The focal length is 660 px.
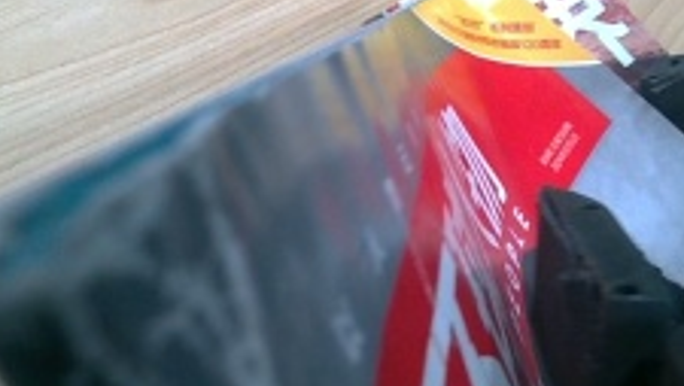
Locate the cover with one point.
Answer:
[457, 193]

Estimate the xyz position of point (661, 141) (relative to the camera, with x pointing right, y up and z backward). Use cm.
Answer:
(9.7, 1.6, -19.0)

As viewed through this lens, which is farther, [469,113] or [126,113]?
[126,113]

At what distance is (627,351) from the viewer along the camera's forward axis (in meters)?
0.07

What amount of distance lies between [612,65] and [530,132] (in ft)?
0.18

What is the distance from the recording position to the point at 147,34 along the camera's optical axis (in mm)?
206

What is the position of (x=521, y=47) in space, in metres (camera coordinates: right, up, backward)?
(0.053, 0.043, -0.189)

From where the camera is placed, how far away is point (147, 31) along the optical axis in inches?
8.11

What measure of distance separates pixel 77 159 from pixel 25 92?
24mm

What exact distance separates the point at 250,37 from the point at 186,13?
2.0 centimetres

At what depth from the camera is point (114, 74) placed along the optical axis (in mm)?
196

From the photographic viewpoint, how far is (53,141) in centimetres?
18.2

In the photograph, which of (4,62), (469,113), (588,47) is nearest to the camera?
(469,113)

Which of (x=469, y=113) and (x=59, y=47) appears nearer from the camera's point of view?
(x=469, y=113)

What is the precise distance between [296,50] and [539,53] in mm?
78

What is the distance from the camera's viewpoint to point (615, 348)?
0.07m

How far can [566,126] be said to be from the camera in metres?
0.18

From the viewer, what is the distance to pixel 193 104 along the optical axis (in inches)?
7.82
